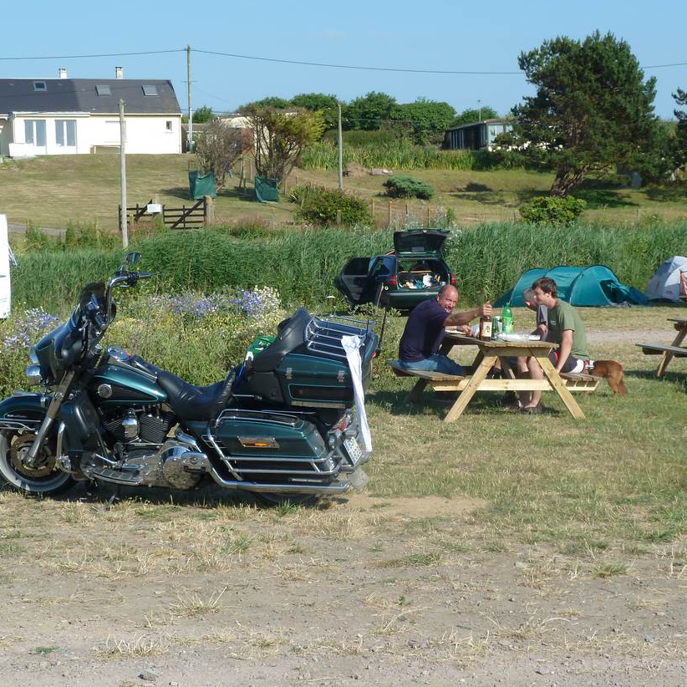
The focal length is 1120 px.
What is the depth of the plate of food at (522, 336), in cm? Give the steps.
Opposite edges: (499, 337), (540, 337)
True size ≈ 38.7 cm
Size in pixels = 540 − 499 = 41 px
Distance from the camera = focal length × true size / size in pixels = 1120 × 38.7 / 41 = 1057.2 cm
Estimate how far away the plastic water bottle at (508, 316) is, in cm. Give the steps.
Opposite edges: (507, 303), (507, 333)
True size ≈ 29.0 cm
Size in pixels = 333 − 303 = 30 px
Distance from the camera = focal length × true size / size in pixels = 1120 × 29.0 / 30 = 1082.7 cm
